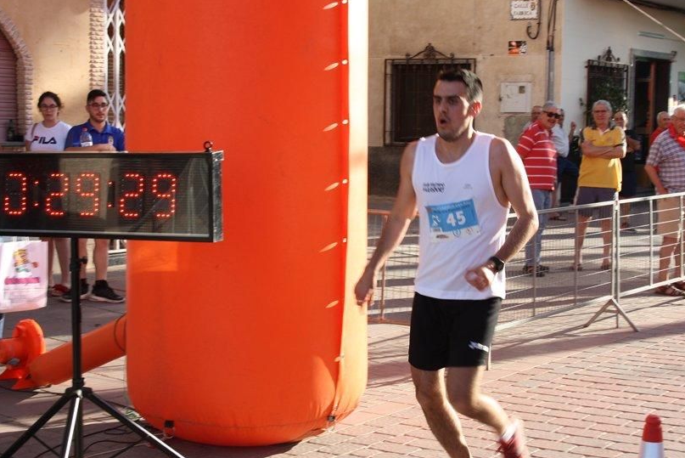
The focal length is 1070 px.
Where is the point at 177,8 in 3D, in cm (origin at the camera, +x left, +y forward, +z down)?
(85, 556, -114)

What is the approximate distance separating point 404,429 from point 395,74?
16282mm

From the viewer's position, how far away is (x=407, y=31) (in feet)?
71.4

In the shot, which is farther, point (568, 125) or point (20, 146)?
point (568, 125)

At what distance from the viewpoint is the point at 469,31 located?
2131 cm

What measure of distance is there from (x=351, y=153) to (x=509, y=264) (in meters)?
3.25

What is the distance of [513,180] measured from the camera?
487cm

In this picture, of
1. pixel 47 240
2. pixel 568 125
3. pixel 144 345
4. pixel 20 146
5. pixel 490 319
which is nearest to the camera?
pixel 490 319

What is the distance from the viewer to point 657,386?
736 cm

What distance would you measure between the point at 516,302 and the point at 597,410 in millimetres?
2233

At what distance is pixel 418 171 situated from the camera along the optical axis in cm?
509

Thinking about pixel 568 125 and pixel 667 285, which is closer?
pixel 667 285

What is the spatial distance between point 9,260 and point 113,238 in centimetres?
253

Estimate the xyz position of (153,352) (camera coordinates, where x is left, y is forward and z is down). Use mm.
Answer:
(1015, 5756, 660)

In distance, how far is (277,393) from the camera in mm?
5638

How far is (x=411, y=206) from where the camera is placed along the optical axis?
206 inches

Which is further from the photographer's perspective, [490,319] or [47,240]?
[47,240]

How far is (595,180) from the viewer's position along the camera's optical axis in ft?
40.5

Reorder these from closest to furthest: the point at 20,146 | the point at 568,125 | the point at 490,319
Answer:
1. the point at 490,319
2. the point at 20,146
3. the point at 568,125

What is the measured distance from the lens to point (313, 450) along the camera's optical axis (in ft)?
19.3

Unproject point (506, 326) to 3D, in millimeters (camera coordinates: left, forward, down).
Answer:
(-1304, 8545, 777)

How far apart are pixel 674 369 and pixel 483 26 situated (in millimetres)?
14175

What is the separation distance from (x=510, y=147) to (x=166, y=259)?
6.34ft
